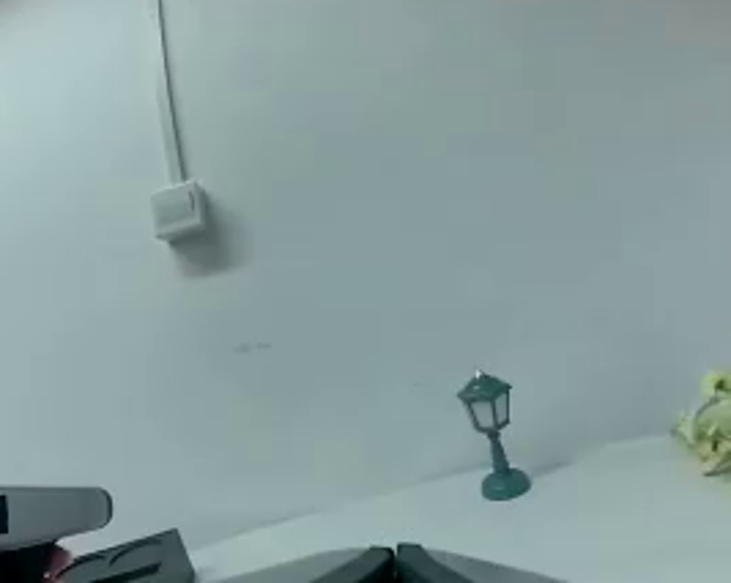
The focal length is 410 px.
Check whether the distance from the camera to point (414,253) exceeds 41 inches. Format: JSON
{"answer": false}
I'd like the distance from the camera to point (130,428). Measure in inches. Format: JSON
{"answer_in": 27}
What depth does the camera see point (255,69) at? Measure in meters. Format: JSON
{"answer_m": 0.79}
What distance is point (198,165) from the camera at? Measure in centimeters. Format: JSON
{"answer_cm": 76}
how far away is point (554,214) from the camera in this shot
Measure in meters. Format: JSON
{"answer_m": 0.76}
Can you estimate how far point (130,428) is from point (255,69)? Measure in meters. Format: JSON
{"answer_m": 0.73}
